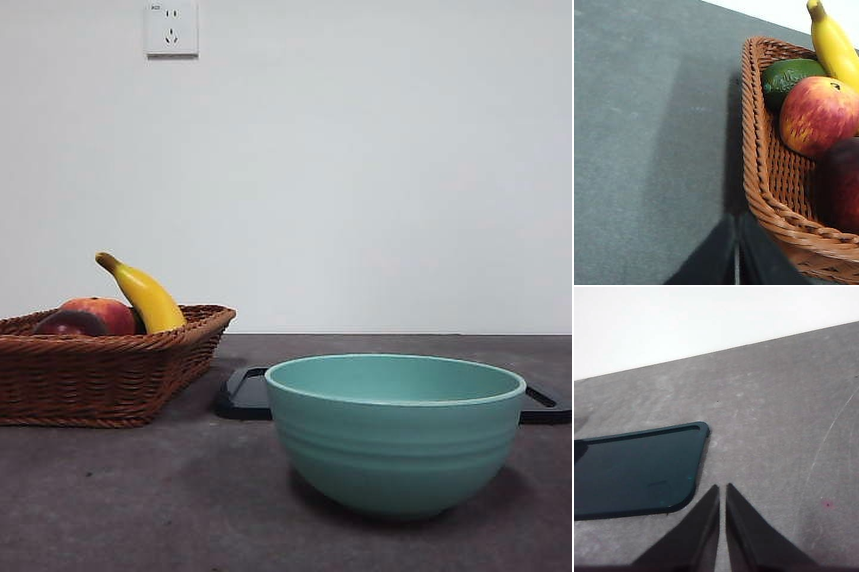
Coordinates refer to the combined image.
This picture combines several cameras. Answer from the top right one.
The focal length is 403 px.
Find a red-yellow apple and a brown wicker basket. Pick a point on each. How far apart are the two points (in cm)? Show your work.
Red-yellow apple: pixel (820, 116), depth ≈ 33.3 cm
Brown wicker basket: pixel (839, 248), depth ≈ 21.3 cm
Gap across the image ≈ 7.5 cm
Depth gap = 33.3 − 21.3 = 12.0 cm
Straight-line distance = √(gap across the image² + depth gap²) = √(7.5² + 12.0²) = 14.2 cm
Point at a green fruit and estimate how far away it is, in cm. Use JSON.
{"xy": [789, 78], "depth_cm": 39.4}
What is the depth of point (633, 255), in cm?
24.2
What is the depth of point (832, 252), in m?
0.213
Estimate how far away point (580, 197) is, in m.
0.265
